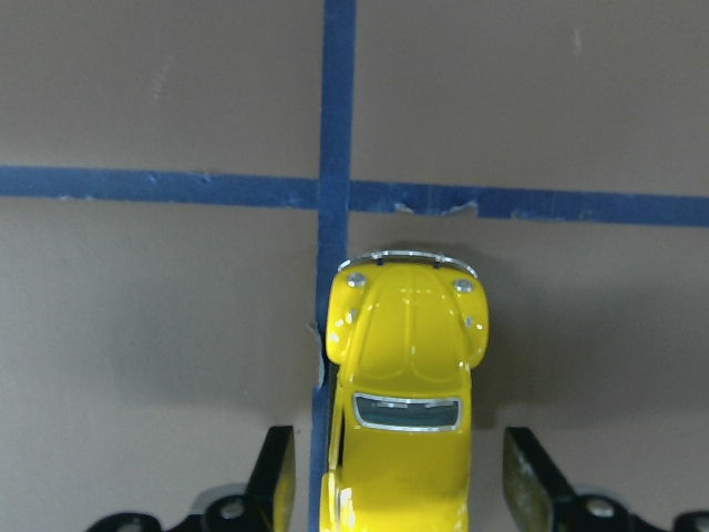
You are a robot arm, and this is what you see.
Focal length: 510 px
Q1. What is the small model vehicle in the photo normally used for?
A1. It is normally used as a toy to play with or as a model to display.

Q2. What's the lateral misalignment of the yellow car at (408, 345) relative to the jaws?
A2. right: 0.002 m

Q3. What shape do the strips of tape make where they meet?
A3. A cross

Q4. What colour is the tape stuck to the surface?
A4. The tape is blue.

